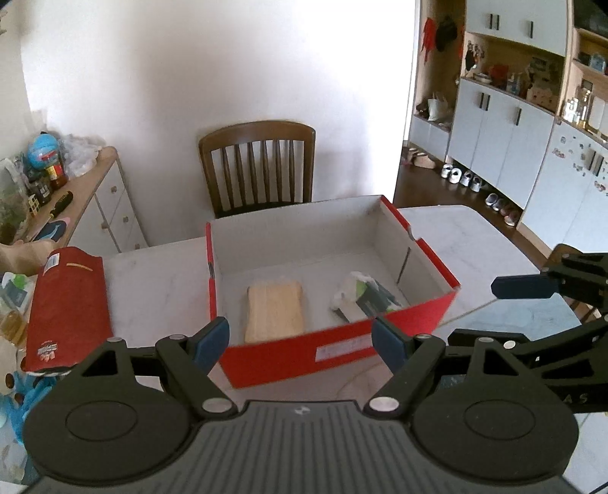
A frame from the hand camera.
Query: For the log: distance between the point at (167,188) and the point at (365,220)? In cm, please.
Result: 91.9 cm
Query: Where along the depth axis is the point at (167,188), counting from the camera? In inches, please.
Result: 41.9 in
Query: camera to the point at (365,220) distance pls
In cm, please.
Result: 45.5 cm
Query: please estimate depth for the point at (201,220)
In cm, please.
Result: 121.1 cm
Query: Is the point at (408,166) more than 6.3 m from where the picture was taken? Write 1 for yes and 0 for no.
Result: 0
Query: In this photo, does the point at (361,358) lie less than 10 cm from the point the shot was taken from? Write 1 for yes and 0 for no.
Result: 0
